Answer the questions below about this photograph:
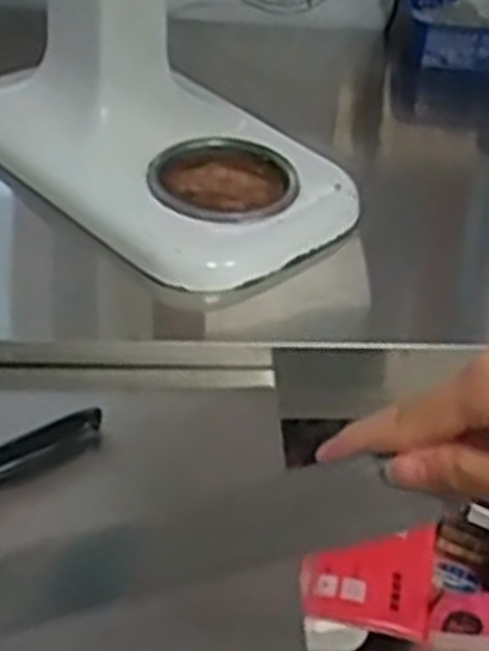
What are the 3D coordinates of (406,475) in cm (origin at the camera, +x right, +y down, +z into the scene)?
(5.7, 5.2, 37.5)

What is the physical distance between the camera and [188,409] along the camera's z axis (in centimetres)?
80.9

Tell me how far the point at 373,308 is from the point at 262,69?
14.69 inches

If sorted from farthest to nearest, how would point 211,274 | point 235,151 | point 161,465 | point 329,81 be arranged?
point 329,81 → point 235,151 → point 211,274 → point 161,465

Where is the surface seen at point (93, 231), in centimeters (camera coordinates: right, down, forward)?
(-13.1, -8.3, 92.4)

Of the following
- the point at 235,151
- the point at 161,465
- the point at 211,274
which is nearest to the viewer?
the point at 161,465

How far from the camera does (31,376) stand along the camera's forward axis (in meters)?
0.808

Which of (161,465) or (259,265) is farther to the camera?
(259,265)

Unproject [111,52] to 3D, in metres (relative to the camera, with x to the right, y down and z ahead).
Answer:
(-0.119, -0.246, 0.936)

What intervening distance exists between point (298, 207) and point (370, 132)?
435 millimetres

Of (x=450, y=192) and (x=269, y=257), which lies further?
(x=450, y=192)

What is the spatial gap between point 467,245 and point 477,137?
0.161m

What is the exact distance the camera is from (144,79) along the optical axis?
0.969m

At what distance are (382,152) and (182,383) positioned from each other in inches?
24.68

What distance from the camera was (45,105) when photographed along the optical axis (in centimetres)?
94.7

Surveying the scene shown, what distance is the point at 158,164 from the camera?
92.9cm

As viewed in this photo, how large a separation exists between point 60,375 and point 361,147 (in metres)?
0.653

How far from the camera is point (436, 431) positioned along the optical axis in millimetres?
361

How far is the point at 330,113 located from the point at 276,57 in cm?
10.5

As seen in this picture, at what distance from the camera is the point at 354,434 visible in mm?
385

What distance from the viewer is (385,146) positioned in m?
1.333

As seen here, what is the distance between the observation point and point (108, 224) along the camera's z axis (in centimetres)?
90.7
